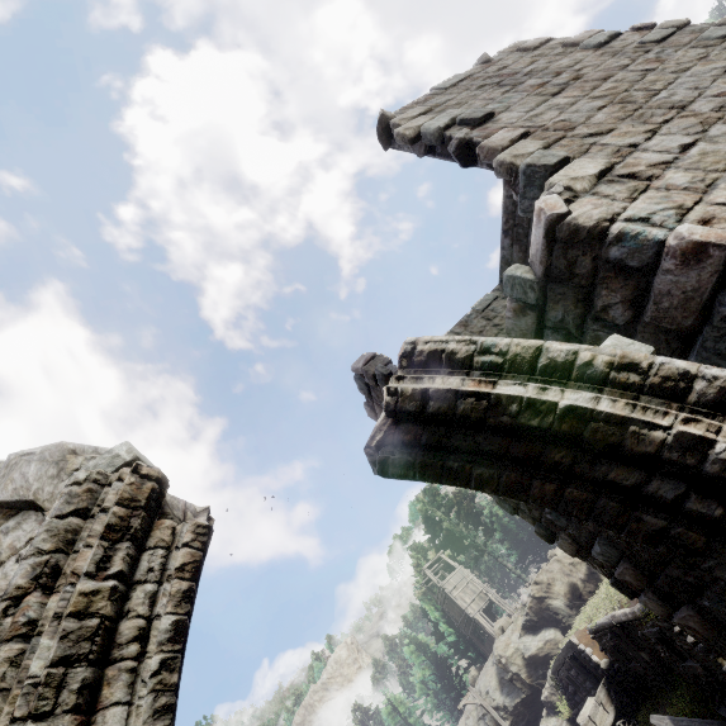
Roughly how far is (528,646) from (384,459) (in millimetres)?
32840

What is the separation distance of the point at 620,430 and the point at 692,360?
2.01 metres

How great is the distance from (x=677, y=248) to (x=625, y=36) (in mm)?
6381

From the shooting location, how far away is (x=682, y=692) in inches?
494

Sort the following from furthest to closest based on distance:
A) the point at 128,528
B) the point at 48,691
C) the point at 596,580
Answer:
the point at 596,580
the point at 128,528
the point at 48,691

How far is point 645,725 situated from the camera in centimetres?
1432

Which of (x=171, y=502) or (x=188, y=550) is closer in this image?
(x=188, y=550)

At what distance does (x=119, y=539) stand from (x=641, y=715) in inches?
817

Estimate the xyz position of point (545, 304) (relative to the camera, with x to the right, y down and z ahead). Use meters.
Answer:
(1.86, -0.59, 4.23)

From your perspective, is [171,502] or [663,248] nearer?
[171,502]

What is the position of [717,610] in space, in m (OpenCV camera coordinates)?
(4.49, 3.14, 5.13)

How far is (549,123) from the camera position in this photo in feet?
16.8

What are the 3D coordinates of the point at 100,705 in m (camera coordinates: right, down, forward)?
(-1.21, 1.58, 1.78)

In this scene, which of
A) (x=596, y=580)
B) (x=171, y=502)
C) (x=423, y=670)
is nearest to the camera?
(x=171, y=502)

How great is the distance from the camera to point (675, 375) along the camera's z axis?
203 cm

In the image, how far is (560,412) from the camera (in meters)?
2.15

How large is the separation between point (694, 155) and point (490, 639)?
41591 mm

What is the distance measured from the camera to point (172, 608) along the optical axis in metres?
2.18

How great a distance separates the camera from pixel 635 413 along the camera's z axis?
79.9 inches

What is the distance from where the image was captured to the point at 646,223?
10.7 feet

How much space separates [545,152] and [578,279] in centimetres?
151

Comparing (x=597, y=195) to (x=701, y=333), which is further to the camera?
(x=597, y=195)

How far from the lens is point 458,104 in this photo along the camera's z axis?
6.49 m
